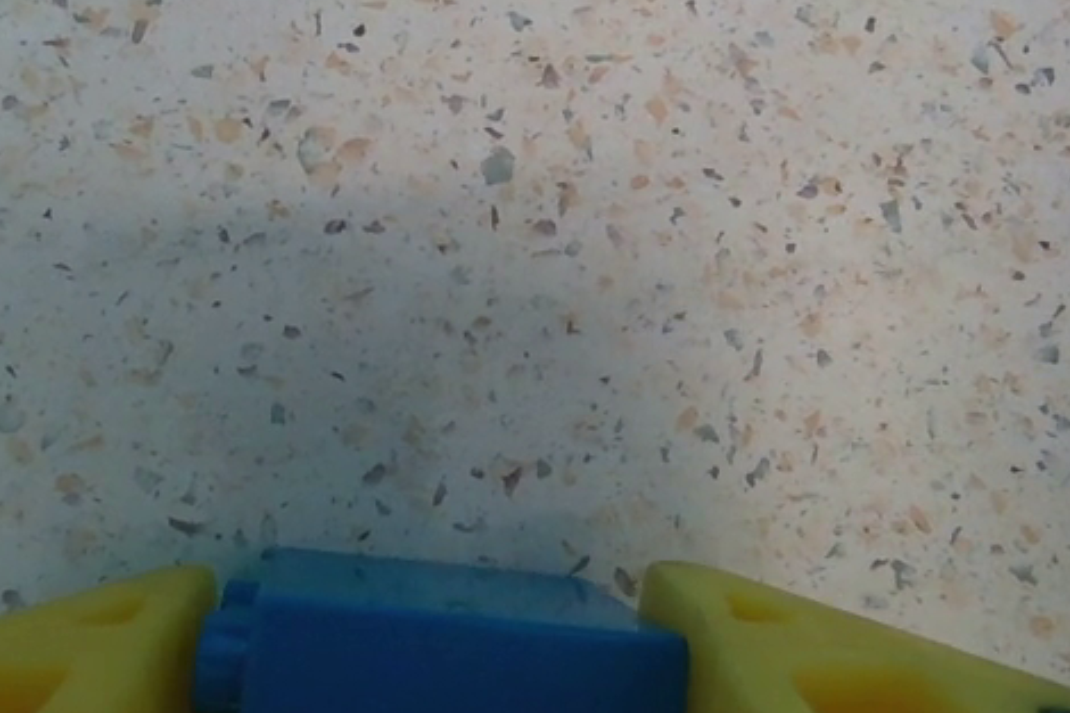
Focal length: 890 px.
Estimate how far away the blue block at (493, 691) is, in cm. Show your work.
Actual size ~ 4.3 cm
Endpoints: (196, 691), (684, 691)
Size in pixels = 684 - 196 = 488 px
Depth = focal length * actual size / size in pixels = 890 * 4.3 / 488 = 7.8 cm
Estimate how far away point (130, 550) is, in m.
0.103
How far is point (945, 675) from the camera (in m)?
0.067
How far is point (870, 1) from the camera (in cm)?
12.5
